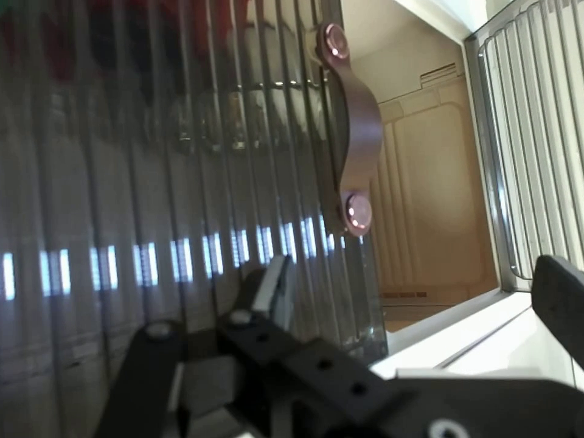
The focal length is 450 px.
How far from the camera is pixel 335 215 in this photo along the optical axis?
0.620 ft

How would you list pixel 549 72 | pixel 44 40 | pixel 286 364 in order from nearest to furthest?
pixel 286 364 → pixel 44 40 → pixel 549 72

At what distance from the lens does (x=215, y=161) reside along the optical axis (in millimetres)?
157

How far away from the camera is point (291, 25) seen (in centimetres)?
19.3

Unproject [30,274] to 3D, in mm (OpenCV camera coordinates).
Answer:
(-64, 14, 115)

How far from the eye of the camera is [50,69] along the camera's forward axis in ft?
0.414

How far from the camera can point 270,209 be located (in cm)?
16.9

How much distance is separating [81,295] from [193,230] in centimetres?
3.8

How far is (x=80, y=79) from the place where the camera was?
131mm

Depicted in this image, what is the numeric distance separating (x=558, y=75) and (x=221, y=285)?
0.270 m

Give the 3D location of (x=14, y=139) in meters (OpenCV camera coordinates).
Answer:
(-0.070, -0.020, 0.118)

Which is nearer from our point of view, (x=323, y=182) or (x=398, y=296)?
(x=323, y=182)

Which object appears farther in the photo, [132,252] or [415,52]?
[415,52]

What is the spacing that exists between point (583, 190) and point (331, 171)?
198mm

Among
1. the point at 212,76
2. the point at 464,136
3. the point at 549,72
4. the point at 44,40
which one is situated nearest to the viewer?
the point at 44,40

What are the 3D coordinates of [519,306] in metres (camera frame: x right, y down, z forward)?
(0.165, 0.063, 0.312)

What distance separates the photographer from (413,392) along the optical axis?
82mm

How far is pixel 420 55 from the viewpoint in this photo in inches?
15.91

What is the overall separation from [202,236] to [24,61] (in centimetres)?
6.8

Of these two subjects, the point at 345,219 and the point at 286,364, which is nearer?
the point at 286,364

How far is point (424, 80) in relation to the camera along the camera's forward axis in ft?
1.336

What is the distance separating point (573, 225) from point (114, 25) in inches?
11.69

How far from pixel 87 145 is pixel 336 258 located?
0.101m
